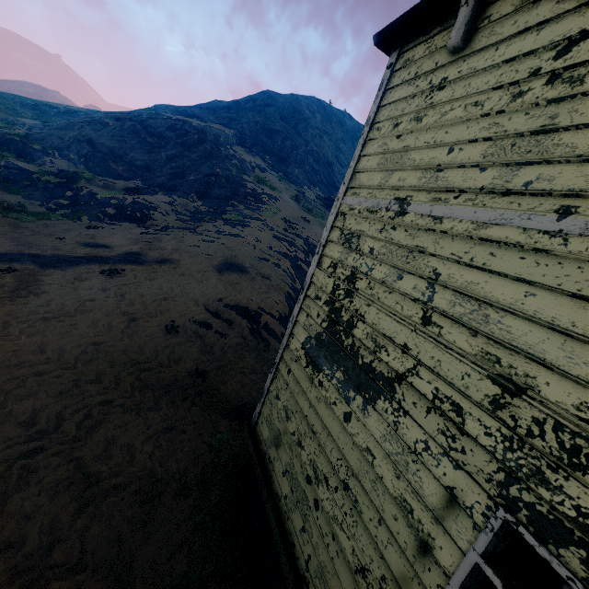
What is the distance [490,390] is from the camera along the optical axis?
1943mm

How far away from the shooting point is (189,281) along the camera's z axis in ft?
36.7

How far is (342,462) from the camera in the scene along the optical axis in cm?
300

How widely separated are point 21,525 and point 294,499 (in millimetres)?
3340

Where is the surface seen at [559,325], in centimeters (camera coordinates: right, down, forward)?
(154, 18, 171)

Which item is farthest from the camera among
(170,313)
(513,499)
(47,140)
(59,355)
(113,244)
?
(47,140)

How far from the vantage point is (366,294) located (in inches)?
129

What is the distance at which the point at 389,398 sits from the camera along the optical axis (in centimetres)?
268

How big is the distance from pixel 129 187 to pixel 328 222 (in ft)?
74.0

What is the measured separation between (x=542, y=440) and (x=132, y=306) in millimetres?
9541

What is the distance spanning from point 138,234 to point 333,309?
14684mm

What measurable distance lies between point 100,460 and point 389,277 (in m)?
5.22

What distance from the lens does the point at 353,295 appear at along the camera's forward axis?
345cm

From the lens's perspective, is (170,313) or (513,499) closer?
(513,499)

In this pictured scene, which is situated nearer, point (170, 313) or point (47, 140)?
point (170, 313)

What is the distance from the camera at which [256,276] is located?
13.4 metres

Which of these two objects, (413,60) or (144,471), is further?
(144,471)

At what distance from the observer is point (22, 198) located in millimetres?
17469

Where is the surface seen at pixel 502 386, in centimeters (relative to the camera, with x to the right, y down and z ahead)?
(134, 59, 189)

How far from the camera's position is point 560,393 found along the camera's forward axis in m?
1.65

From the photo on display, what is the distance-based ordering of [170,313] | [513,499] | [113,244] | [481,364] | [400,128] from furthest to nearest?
[113,244] → [170,313] → [400,128] → [481,364] → [513,499]

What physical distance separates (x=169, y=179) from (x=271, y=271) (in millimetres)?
15086

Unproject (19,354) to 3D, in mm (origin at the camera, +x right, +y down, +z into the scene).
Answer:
(-5619, 1233, 6023)
